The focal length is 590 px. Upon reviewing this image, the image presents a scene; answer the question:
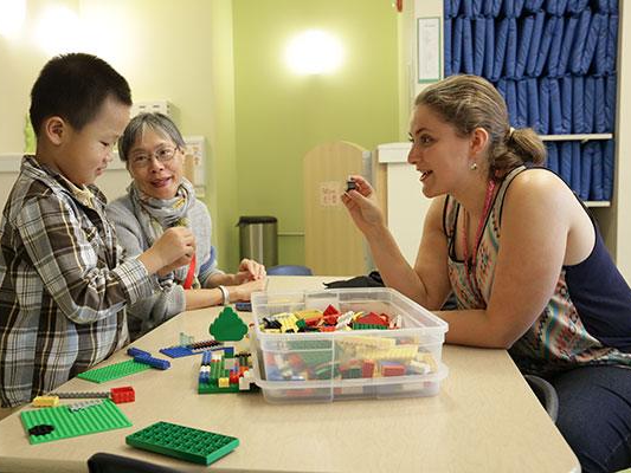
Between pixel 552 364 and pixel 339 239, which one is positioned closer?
pixel 552 364

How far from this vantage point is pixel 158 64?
4.34 m

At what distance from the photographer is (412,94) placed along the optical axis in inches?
151

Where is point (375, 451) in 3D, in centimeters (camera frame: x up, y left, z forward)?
(-30, -8, 83)

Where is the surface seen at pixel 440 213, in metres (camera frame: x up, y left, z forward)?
(0.07, -0.38, 1.80)

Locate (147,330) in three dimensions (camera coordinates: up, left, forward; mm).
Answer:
(-285, 510, 1792)

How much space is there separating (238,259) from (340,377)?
466 centimetres

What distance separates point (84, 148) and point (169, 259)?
0.31 m

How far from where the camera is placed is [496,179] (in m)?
1.56

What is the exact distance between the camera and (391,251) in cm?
180

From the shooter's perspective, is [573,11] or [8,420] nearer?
[8,420]

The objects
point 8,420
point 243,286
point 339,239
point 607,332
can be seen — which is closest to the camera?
point 8,420

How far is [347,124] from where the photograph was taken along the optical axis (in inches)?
219

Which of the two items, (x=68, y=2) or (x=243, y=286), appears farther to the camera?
(x=68, y=2)

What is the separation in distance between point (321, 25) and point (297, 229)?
1.92 metres

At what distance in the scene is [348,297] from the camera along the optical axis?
1.44 meters

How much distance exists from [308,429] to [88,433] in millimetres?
332

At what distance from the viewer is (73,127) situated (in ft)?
4.30

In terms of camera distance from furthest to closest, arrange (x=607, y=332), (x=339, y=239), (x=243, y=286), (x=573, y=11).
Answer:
(x=339, y=239) > (x=573, y=11) > (x=243, y=286) > (x=607, y=332)

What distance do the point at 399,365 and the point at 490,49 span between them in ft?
10.4

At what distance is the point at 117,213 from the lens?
1.85m

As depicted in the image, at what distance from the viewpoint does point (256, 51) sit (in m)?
5.56

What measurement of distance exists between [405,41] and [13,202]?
3715 mm
